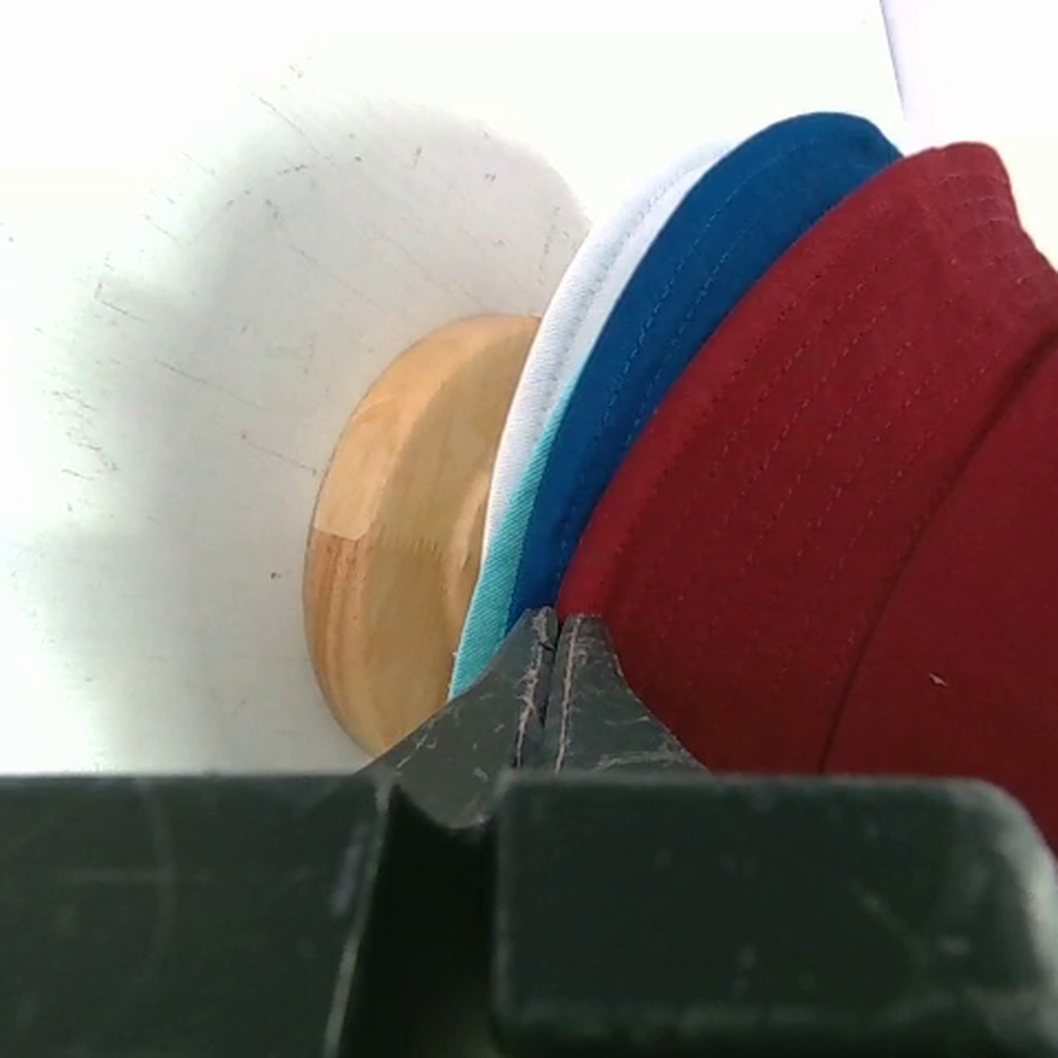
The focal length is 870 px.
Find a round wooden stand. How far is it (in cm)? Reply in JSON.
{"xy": [393, 596], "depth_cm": 22.0}
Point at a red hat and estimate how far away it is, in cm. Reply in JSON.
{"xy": [966, 508], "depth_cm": 17.5}
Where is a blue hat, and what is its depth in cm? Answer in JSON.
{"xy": [704, 285], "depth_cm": 17.0}
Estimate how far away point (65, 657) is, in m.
0.18
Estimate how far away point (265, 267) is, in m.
0.20
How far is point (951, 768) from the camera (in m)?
0.16
